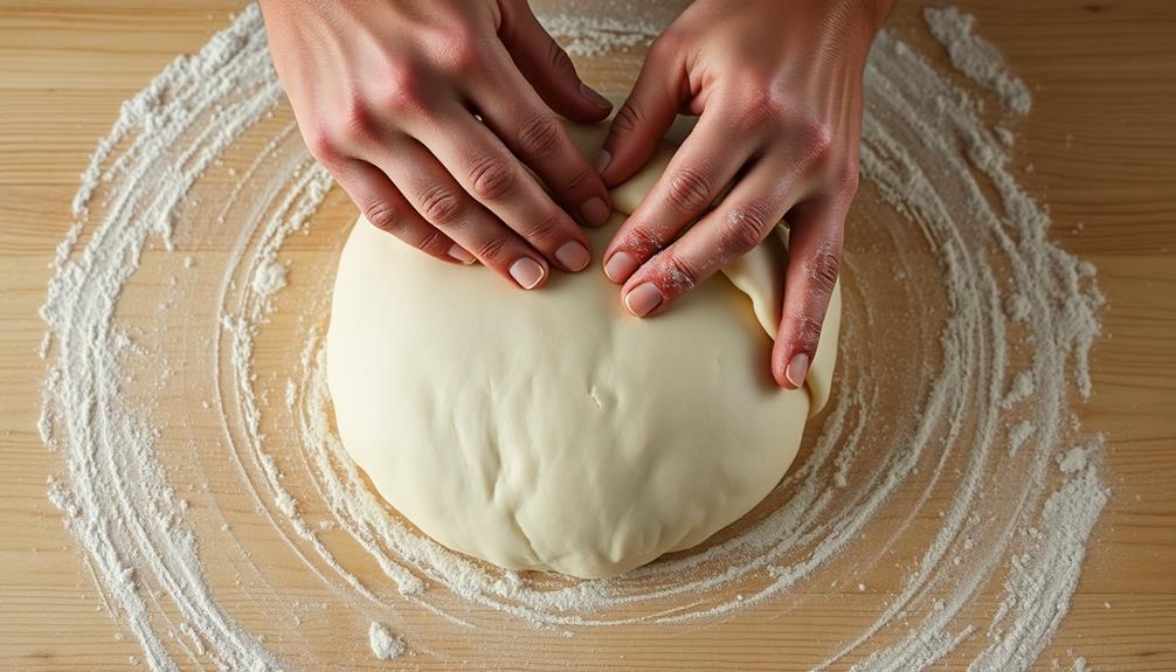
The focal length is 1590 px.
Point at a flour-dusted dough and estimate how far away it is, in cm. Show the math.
Pixel: (564, 402)
Opposite edges: (331, 381), (803, 423)
Size in the image = √((803 - 331)² + (423 - 381)²) = 474 px
Physical size ≈ 20.5 cm
Depth = focal length · physical size / size in the image = 1590 · 20.5 / 474 = 68.8 cm
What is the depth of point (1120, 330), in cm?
80.1
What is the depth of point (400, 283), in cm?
70.2
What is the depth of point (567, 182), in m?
0.680
